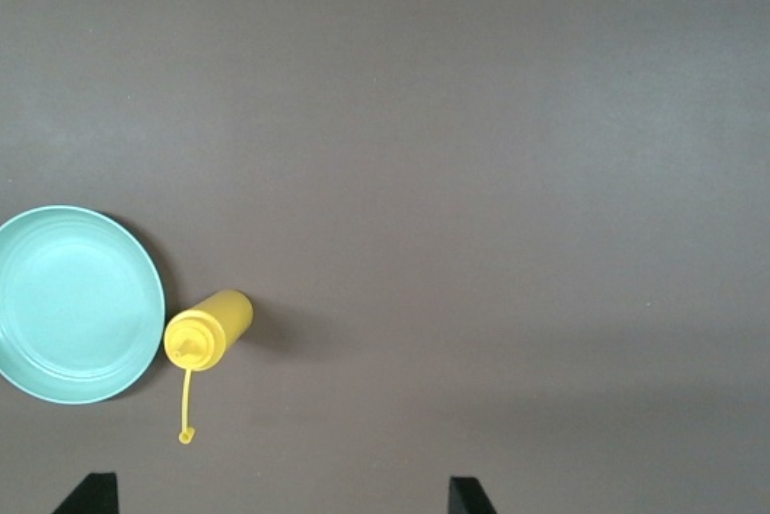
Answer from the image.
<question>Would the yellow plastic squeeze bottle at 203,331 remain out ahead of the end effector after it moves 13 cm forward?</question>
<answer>yep</answer>
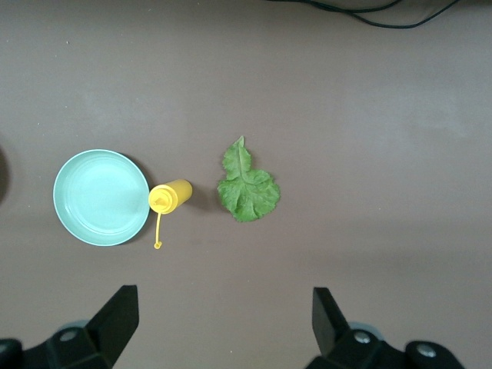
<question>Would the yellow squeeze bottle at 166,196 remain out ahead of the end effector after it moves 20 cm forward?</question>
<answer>yep</answer>
